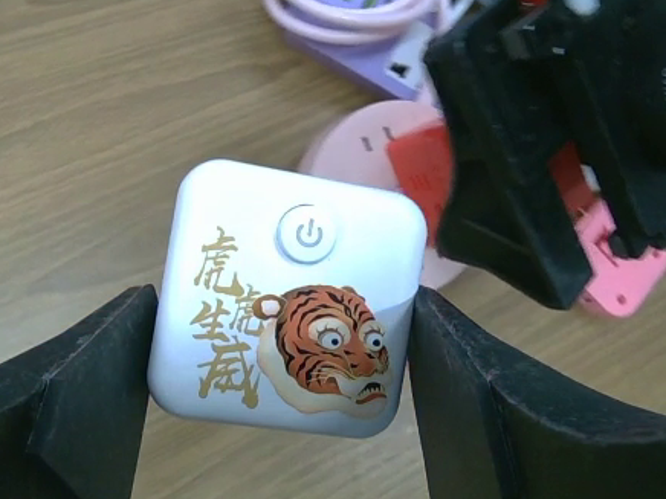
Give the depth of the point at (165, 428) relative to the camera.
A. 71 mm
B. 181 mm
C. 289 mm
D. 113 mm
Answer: C
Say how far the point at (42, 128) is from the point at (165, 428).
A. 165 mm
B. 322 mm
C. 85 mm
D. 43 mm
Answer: A
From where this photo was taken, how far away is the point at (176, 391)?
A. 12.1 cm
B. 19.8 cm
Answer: A
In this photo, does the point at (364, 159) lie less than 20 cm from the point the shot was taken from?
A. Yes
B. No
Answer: B
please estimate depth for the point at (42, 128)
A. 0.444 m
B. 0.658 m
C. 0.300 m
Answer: C
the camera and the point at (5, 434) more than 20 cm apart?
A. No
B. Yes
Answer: A
